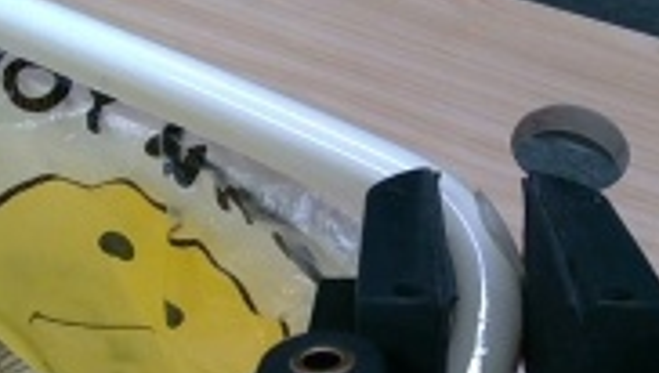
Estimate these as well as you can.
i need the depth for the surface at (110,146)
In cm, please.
approximately 15.4 cm
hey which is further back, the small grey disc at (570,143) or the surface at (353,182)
the small grey disc at (570,143)
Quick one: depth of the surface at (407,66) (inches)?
approximately 14.4 in
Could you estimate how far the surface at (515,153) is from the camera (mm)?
approximately 330 mm
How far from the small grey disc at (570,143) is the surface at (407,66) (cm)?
approximately 8.3 cm
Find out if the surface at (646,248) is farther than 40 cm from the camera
no
